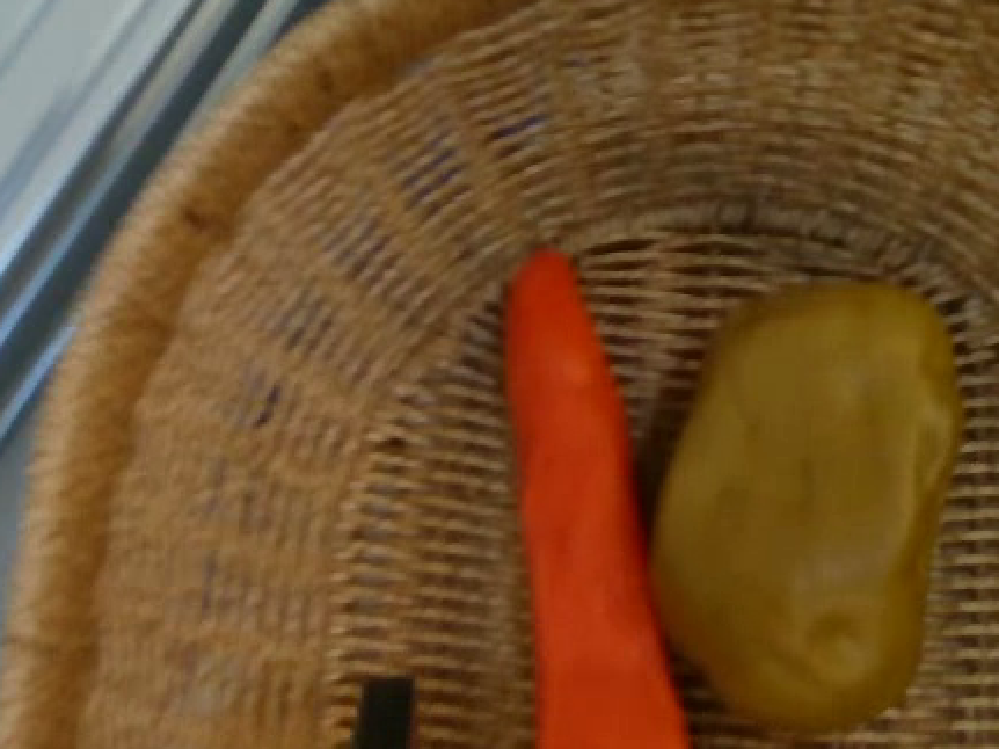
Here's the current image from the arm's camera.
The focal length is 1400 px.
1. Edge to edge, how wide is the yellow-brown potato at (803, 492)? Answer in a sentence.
The width of the yellow-brown potato at (803, 492) is 5.2 centimeters.
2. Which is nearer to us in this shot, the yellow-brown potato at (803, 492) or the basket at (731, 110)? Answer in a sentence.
Measured from the camera, the closer of the yellow-brown potato at (803, 492) and the basket at (731, 110) is the yellow-brown potato.
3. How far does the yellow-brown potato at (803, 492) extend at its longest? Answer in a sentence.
At full length, the yellow-brown potato at (803, 492) measures close to 9.0 centimeters.
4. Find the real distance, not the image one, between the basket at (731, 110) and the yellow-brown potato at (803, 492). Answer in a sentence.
The basket at (731, 110) and the yellow-brown potato at (803, 492) sit about 10.7 centimeters from each other.
